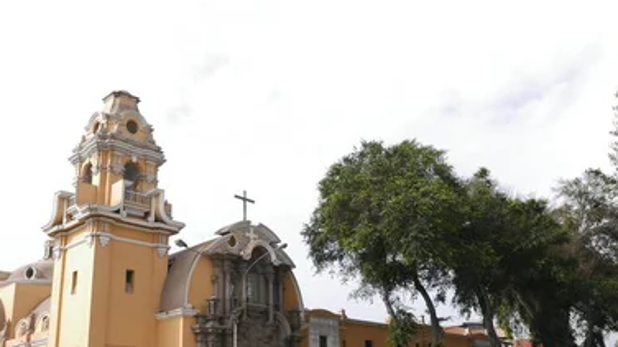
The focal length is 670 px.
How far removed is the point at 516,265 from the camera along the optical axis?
126 ft

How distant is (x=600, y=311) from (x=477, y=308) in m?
7.70

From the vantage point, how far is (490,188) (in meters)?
39.0

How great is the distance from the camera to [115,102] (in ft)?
126

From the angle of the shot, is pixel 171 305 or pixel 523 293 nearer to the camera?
pixel 171 305

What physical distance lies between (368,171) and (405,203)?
413 centimetres

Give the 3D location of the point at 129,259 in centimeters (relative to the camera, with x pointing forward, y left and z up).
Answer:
(3395, 928, -440)

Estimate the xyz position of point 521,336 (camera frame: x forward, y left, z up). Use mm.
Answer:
(43660, -13694, -10509)

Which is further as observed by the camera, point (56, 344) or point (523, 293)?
point (523, 293)

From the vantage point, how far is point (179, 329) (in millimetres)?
32610

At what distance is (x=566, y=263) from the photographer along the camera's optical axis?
37.5 m

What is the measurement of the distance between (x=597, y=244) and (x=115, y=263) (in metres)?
26.9

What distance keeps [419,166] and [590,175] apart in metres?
10.6

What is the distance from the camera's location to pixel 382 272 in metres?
36.1

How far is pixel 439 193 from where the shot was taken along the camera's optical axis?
3383 cm

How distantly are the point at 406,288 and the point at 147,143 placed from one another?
1695cm

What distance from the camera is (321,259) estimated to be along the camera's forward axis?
40164mm

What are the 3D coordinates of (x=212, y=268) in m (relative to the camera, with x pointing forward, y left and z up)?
(35.28, 5.12, -5.08)

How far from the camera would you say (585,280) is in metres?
37.8

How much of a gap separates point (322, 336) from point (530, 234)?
13.2 meters
